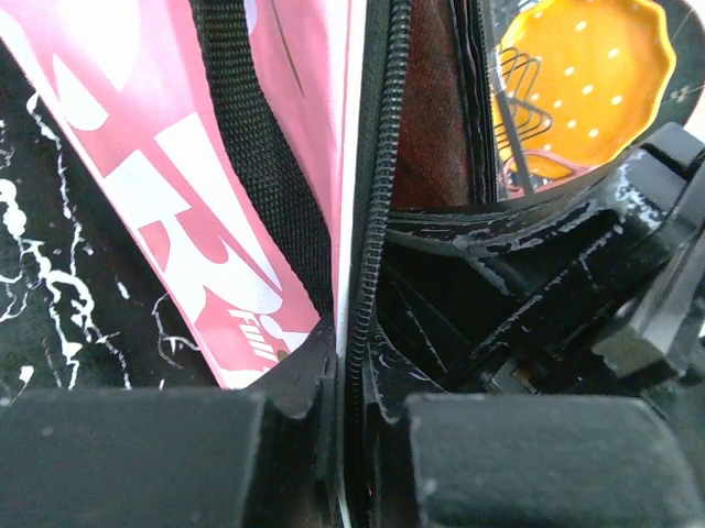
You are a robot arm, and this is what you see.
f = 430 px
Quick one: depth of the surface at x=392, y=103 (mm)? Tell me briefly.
91 millimetres from the camera.
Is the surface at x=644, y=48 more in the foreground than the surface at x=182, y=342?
No.
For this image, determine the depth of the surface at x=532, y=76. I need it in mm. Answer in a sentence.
I'd estimate 484 millimetres.
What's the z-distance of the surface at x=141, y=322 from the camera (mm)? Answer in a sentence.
It's 245 millimetres away.
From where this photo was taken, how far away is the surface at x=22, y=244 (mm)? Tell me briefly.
Roughly 215 millimetres.
